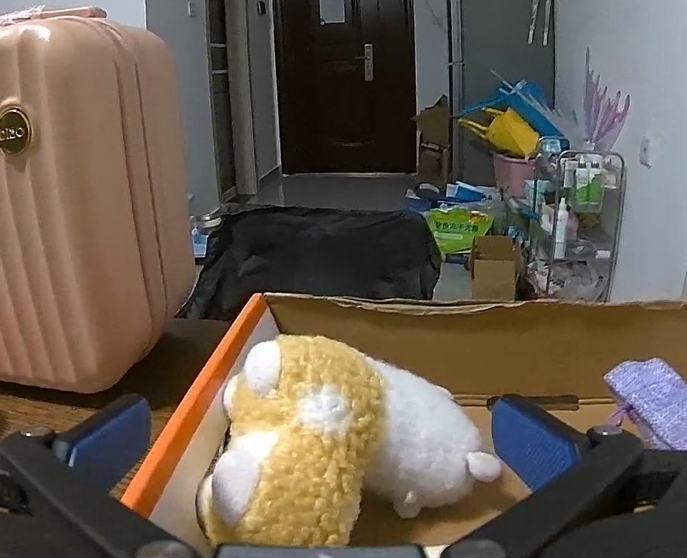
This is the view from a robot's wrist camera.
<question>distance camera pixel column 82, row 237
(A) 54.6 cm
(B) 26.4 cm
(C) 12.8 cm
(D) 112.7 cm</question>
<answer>(B)</answer>
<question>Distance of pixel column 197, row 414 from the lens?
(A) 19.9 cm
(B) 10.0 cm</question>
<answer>(A)</answer>
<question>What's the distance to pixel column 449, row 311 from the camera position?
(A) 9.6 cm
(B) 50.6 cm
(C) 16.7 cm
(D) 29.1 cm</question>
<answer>(D)</answer>
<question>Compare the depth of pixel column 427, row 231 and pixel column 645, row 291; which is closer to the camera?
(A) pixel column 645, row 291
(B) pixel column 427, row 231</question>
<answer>(B)</answer>
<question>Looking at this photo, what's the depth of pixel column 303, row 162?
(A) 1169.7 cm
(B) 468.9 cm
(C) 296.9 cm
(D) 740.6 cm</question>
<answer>(B)</answer>
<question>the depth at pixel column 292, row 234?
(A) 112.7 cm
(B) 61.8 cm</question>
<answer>(A)</answer>
